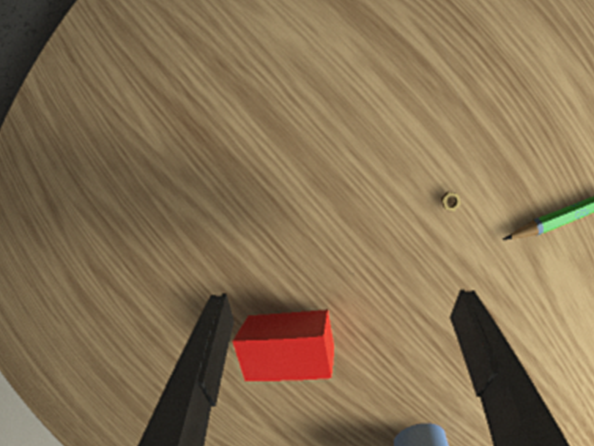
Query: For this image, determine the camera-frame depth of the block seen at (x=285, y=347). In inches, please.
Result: Its depth is about 7 in.
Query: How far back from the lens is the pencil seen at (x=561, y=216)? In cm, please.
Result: Looks like 16 cm.
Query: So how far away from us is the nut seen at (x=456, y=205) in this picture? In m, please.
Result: Approximately 0.17 m.
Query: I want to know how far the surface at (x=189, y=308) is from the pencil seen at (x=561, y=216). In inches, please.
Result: Around 10 in.
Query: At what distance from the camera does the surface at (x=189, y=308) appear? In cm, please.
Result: Close to 22 cm.
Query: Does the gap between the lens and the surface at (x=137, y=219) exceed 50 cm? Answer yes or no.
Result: no
